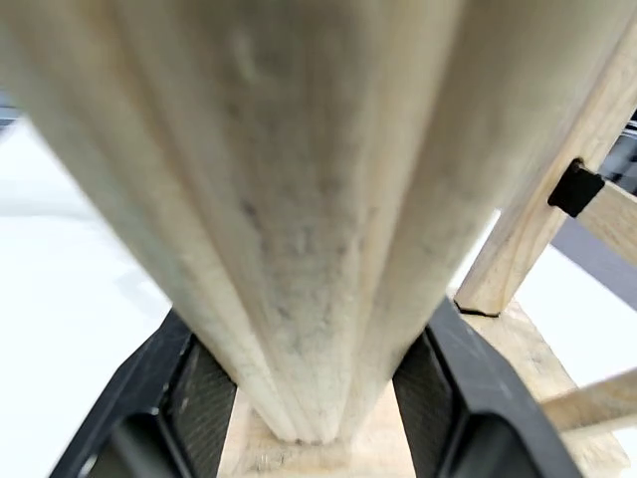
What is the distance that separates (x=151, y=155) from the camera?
4.1 centimetres

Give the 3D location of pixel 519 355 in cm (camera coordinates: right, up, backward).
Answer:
(15.2, -7.2, -22.6)

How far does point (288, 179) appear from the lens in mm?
42

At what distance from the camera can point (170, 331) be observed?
64 millimetres

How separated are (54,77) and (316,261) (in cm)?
4.0

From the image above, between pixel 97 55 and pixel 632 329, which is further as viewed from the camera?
pixel 632 329

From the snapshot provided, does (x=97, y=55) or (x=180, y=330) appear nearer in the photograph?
(x=97, y=55)

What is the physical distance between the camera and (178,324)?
65 millimetres

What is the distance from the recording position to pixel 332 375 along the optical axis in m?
0.069

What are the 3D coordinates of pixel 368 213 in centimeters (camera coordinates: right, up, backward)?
(0.8, 0.7, -4.6)

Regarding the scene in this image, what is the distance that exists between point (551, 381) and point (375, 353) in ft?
0.722

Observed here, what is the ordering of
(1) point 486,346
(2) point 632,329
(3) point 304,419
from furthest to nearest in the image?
1. (2) point 632,329
2. (3) point 304,419
3. (1) point 486,346

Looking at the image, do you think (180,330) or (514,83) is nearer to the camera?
(514,83)

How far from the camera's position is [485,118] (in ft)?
0.127

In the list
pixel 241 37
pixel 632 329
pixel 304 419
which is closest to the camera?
pixel 241 37

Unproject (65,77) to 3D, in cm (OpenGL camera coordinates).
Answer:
(-2.9, 2.1, -3.5)

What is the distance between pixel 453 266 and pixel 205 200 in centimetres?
4.3

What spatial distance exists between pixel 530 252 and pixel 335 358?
203 mm

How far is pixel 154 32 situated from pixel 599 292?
16.95 inches

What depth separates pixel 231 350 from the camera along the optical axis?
63 mm

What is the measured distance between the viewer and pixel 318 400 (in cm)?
7.9

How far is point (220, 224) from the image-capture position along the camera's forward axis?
48 mm
